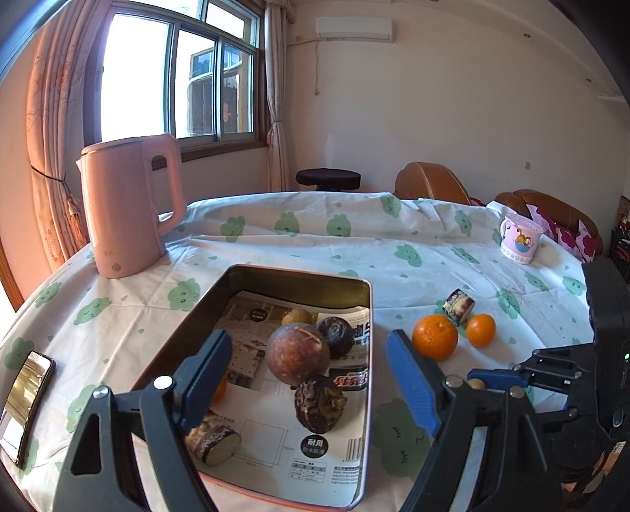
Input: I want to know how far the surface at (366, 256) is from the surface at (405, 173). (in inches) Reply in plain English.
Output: The Euclidean distance from the surface at (366, 256) to the surface at (405, 173) measures 66.4 in.
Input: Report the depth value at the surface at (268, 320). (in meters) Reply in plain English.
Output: Relative to the camera, the surface at (268, 320) sits at a depth of 0.242 m.
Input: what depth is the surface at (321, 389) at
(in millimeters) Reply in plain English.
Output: In this image, the depth of the surface at (321, 389) is roughly 141 mm.
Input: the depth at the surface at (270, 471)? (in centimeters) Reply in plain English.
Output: From the viewpoint of this photo, the surface at (270, 471) is 11.4 cm away.
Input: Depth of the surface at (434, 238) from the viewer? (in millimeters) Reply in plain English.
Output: The distance from the camera to the surface at (434, 238) is 425 mm.
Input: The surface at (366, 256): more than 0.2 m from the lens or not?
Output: Yes
